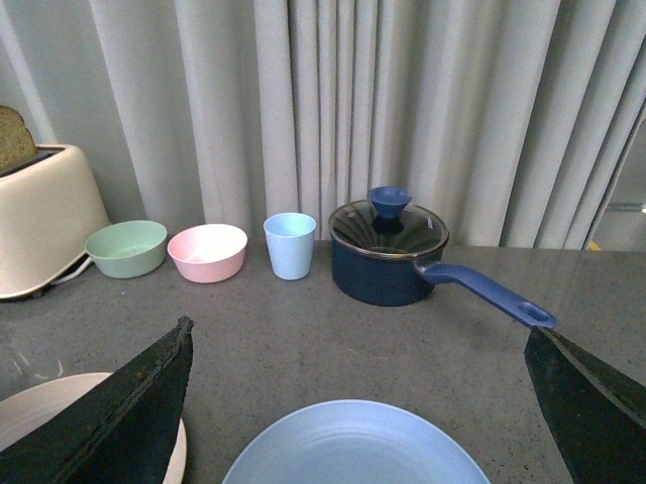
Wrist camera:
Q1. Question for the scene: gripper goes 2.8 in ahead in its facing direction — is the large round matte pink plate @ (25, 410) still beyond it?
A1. Yes.

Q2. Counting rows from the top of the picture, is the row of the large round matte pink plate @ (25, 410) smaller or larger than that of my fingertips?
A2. Larger.

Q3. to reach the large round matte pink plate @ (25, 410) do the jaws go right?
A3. No.

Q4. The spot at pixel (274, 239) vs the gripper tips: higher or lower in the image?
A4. Higher.

